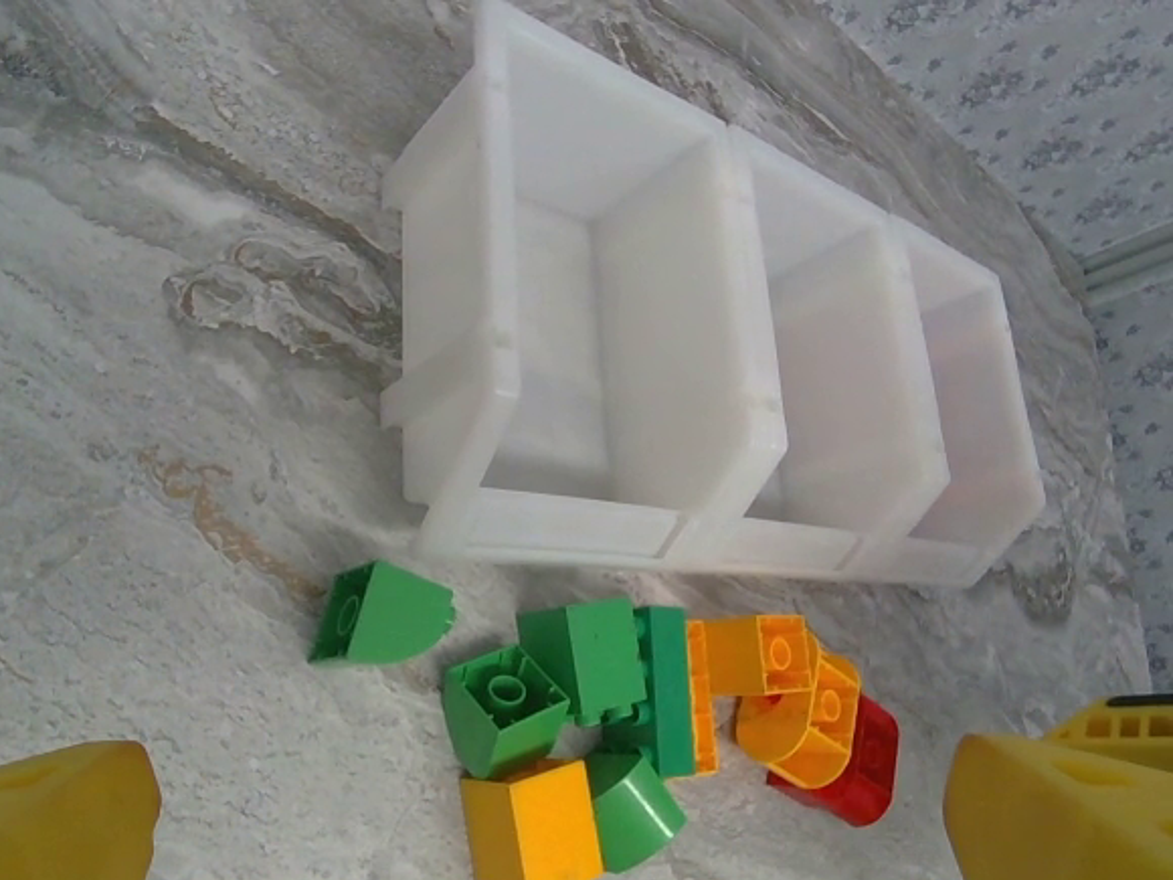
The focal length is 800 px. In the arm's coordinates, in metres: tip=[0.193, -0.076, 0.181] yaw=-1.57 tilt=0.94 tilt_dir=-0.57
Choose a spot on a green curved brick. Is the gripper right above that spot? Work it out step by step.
Green curved brick: at (506, 709)
Spot straight below the gripper: (189, 753)
Error right in the image ≈ 0.094 m
Error up in the image ≈ 0.013 m
Image right, in the arm's axes = (cos(yaw), sin(yaw)) = (cos(-1.57), sin(-1.57)) = (0.001, -1.000)
Image up, in the arm's axes = (-sin(yaw), cos(yaw)) = (1.000, 0.001)
Move = error right * image right + error up * image up = 0.094 * (0.001, -1.000) + 0.013 * (1.000, 0.001) = (0.013, -0.094) m
New position = tip + move = (0.193, -0.076) + (0.013, -0.094) = (0.206, -0.170) m
Length of the move = sqrt(0.013^2 + (-0.094)^2) = 0.095 m
Lined up (within 0.02 m)? 0.095 >= 0.02, so no
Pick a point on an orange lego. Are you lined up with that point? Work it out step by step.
Orange lego: at (532, 830)
Spot straight below the gripper: (189, 753)
Error right in the image ≈ 0.100 m
Error up in the image ≈ -0.024 m
Image right, in the arm's axes = (cos(yaw), sin(yaw)) = (cos(-1.57), sin(-1.57)) = (0.001, -1.000)
Image up, in the arm's axes = (-sin(yaw), cos(yaw)) = (1.000, 0.001)
Move = error right * image right + error up * image up = 0.100 * (0.001, -1.000) + (-0.024) * (1.000, 0.001) = (-0.024, -0.100) m
New position = tip + move = (0.193, -0.076) + (-0.024, -0.100) = (0.169, -0.176) m
Length of the move = sqrt((-0.024)^2 + (-0.100)^2) = 0.103 m
Lined up (within 0.02 m)? 0.103 >= 0.02, so no
